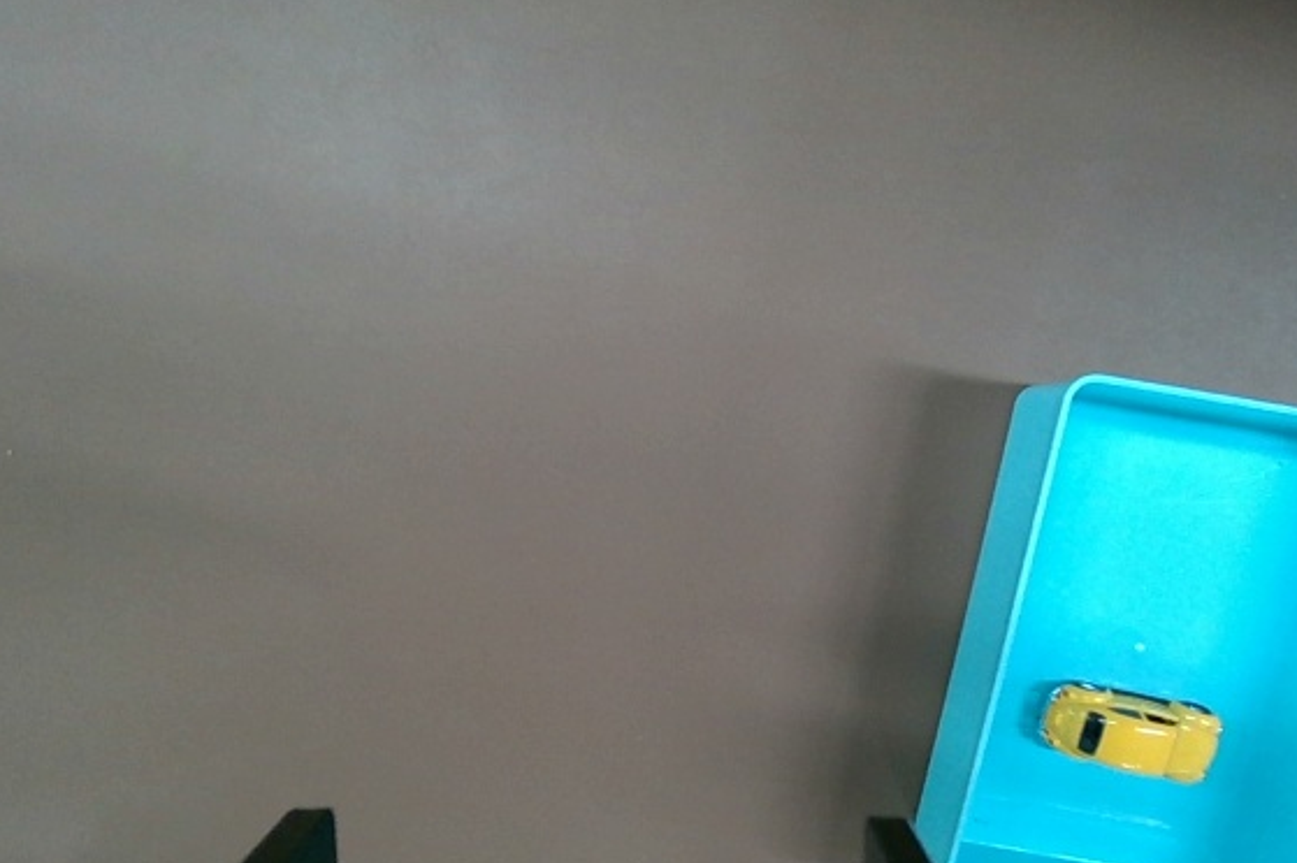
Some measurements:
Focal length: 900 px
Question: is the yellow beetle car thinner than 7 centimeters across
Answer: yes

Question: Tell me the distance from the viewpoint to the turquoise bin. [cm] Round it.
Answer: 55 centimeters

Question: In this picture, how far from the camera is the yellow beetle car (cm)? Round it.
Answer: 53 centimeters

